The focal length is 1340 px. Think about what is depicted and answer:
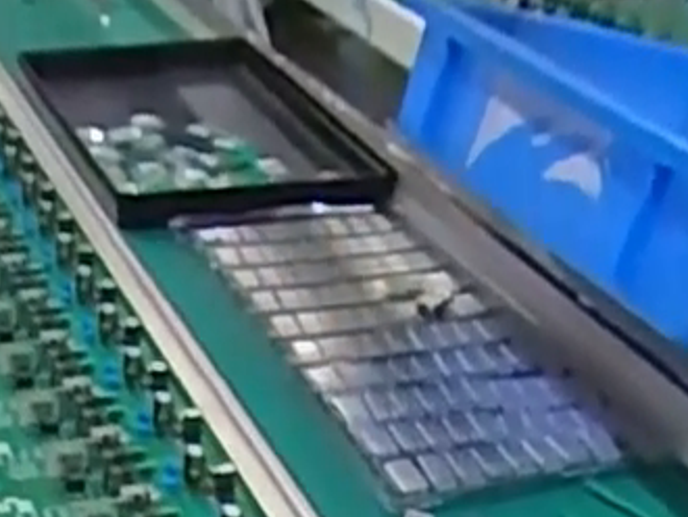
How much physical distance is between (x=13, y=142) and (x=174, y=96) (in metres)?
0.13

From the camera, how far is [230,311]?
29.71 inches

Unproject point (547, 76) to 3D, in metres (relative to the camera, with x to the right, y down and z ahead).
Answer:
(0.093, -0.084, 0.644)

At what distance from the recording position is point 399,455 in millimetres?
631

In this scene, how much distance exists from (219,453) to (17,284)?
0.656 feet

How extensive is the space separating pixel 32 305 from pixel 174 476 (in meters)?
0.17

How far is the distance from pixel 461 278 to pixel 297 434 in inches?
7.90

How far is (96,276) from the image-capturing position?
2.613ft

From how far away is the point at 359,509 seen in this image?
0.60m

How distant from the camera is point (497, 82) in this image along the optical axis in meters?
0.71

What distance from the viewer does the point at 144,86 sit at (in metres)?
1.05

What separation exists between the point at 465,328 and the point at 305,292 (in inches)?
3.74

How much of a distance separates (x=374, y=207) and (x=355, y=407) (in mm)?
249

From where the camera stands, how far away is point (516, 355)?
28.85 inches

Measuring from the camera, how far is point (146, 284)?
2.607 feet

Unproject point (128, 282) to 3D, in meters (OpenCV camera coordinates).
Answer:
(-0.129, 0.014, 0.798)

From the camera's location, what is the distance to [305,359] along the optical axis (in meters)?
0.71

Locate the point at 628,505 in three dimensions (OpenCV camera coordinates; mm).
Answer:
(128, 112, 620)
